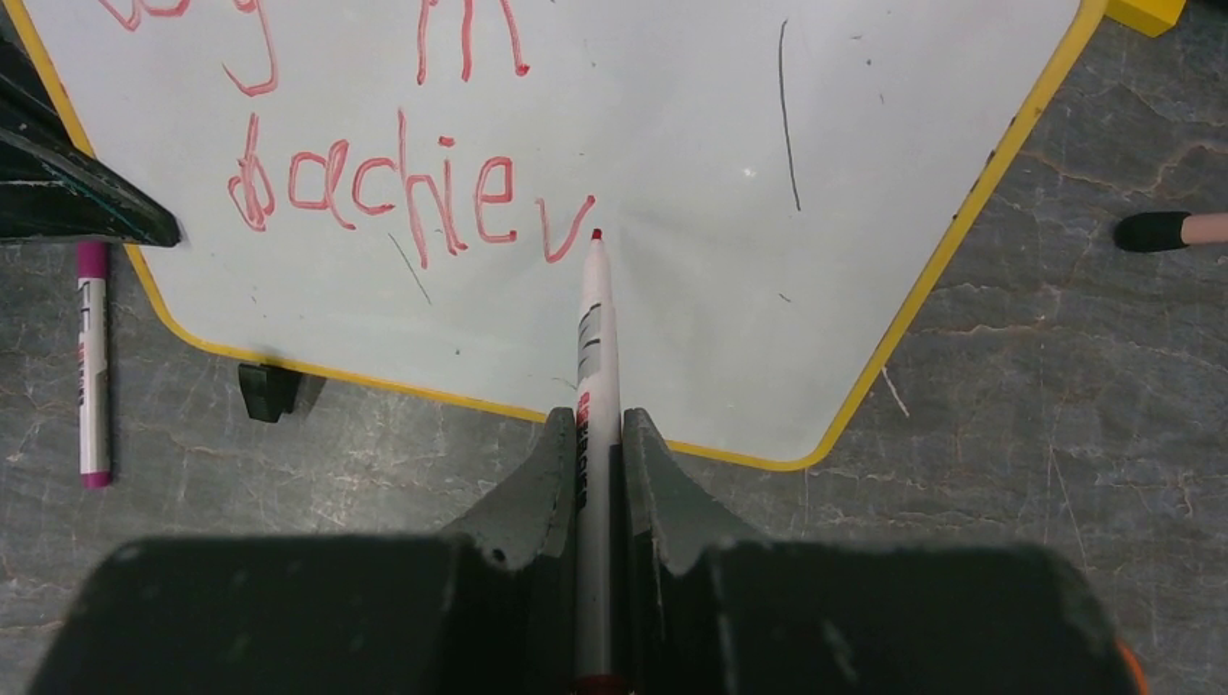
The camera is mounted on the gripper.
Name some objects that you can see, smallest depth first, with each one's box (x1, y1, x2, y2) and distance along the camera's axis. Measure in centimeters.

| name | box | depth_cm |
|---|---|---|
| whiteboard with yellow edge | [4, 0, 1103, 469] | 21.5 |
| purple marker pen | [77, 242, 112, 488] | 29.9 |

